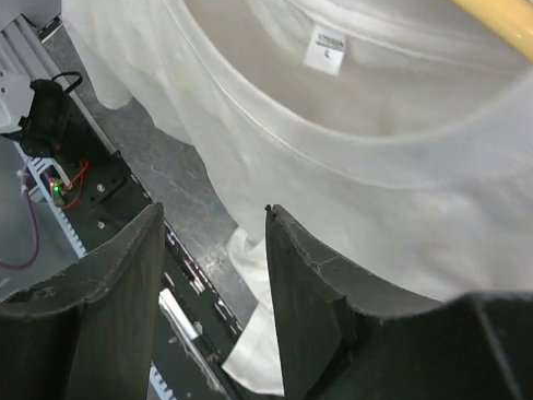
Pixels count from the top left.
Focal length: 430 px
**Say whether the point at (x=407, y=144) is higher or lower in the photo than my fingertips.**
Higher.

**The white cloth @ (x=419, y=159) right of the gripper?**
Yes.

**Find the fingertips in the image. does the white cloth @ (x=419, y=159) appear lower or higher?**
Higher.

